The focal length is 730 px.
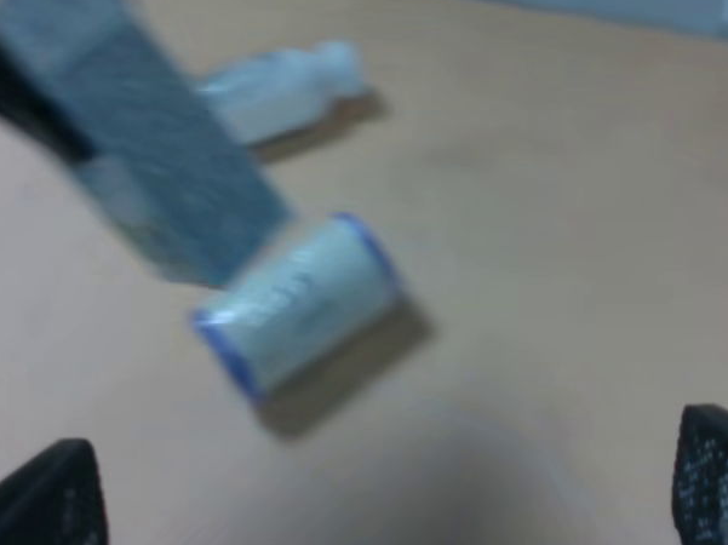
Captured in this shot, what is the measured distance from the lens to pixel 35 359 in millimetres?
485

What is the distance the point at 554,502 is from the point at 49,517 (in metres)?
0.33

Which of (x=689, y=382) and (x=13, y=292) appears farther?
(x=13, y=292)

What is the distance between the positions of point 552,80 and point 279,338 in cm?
31.0

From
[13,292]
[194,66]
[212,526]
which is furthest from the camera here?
[194,66]

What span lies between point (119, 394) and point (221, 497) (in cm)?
10.0

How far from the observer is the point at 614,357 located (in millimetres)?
427

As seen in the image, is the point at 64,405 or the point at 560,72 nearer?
the point at 64,405

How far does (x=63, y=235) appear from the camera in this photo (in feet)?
1.80

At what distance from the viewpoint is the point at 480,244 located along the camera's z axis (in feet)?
1.60

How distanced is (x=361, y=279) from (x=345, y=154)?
158mm

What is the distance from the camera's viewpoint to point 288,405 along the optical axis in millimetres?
438

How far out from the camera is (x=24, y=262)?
53.9 centimetres

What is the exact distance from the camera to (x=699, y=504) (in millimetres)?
123

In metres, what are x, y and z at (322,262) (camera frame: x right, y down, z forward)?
(-0.024, -0.006, 0.417)

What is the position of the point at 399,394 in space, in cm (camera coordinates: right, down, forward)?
(2.1, 7.2, 43.2)

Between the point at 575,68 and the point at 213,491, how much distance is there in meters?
0.41

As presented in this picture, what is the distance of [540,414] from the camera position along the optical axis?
414mm

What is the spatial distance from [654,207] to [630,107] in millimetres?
95

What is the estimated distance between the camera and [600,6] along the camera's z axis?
59.0 centimetres

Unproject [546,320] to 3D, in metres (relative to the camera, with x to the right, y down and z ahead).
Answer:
(0.112, 0.029, 0.447)

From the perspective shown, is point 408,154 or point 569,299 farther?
point 408,154

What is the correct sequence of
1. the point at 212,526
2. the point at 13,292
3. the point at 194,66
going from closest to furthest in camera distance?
the point at 212,526 → the point at 13,292 → the point at 194,66
